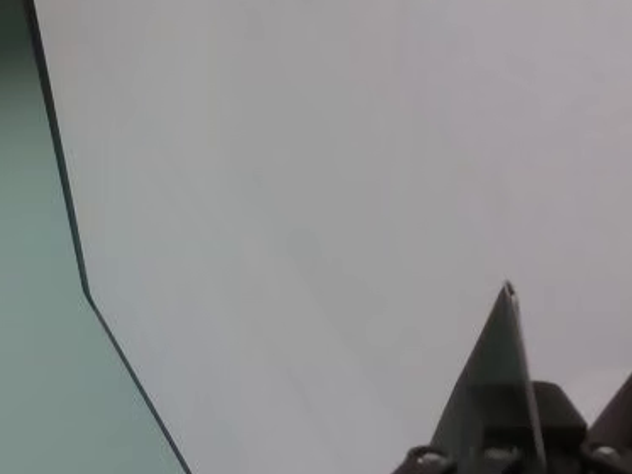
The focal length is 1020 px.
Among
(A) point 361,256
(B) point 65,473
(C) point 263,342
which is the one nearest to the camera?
(A) point 361,256

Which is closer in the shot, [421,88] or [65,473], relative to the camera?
[421,88]

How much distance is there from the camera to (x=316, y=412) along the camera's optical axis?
427 millimetres

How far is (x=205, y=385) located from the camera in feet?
1.961

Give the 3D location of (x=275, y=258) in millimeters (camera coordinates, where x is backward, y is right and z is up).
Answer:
(-406, -16, -8)

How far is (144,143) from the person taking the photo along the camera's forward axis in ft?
1.718

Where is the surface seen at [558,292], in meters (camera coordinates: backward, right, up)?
(-0.235, 0.054, -0.012)

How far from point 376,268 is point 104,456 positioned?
108.4 cm

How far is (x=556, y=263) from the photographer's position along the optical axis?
0.761 feet

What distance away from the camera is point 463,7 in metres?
0.230

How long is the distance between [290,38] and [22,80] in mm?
1570

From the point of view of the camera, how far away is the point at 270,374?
0.472 meters

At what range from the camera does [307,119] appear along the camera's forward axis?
32.9 cm

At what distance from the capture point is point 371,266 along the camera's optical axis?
324 millimetres

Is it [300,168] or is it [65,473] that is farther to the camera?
[65,473]

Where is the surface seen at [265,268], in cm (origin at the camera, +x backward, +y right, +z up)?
(-42.1, -2.1, -1.3)

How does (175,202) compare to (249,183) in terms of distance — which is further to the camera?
(175,202)

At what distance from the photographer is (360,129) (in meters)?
0.297

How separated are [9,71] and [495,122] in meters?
1.688

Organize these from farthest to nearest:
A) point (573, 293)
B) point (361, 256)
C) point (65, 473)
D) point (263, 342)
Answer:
1. point (65, 473)
2. point (263, 342)
3. point (361, 256)
4. point (573, 293)

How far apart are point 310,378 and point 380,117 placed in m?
0.164

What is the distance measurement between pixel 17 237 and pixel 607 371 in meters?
1.421
